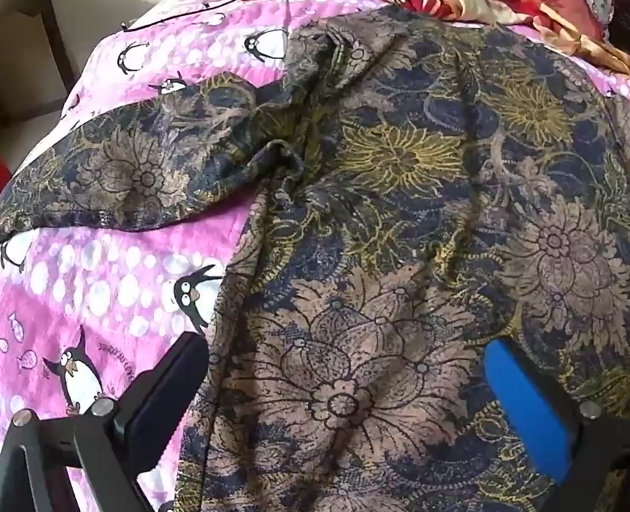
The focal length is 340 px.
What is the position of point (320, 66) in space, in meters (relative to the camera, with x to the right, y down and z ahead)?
(0.002, -0.174, 0.273)

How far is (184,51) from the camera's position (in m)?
0.308

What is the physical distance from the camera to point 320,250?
8.45 inches

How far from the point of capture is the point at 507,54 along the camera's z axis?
27.6 cm

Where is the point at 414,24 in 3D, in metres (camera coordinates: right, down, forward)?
(0.105, -0.256, 0.293)

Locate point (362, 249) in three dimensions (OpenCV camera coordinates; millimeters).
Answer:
(30, -4, 213)

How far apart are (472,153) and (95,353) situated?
1.056 feet

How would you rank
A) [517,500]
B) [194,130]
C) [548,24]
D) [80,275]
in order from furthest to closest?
1. [548,24]
2. [194,130]
3. [80,275]
4. [517,500]

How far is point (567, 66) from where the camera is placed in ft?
0.910

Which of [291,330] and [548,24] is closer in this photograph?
[291,330]

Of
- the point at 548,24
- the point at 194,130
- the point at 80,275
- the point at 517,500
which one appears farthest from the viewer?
the point at 548,24

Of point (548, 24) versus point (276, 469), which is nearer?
point (276, 469)

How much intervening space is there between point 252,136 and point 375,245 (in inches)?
4.63

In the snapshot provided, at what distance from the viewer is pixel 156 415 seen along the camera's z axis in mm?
76

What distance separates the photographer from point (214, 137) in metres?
0.229

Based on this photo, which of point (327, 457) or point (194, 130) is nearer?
point (327, 457)

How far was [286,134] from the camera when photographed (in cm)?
25.2

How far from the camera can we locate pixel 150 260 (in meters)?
0.211

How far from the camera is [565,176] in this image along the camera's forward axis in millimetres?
231

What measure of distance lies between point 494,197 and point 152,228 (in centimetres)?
25.8

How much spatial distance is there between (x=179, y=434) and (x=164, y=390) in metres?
0.105

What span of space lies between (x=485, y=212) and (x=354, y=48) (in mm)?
200
